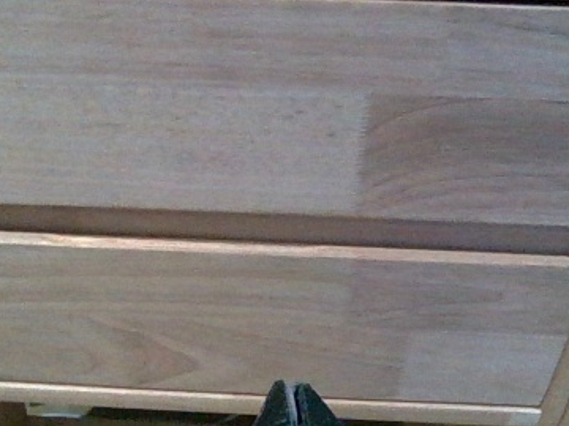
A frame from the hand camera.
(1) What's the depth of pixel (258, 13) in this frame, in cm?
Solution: ~34.4 cm
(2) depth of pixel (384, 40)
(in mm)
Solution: ~352 mm
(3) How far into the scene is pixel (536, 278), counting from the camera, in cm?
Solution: ~43.1 cm
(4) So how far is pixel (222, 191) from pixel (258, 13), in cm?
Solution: ~10.8 cm
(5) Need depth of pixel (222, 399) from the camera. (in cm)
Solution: ~47.2 cm
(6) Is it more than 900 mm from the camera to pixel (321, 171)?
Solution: nope
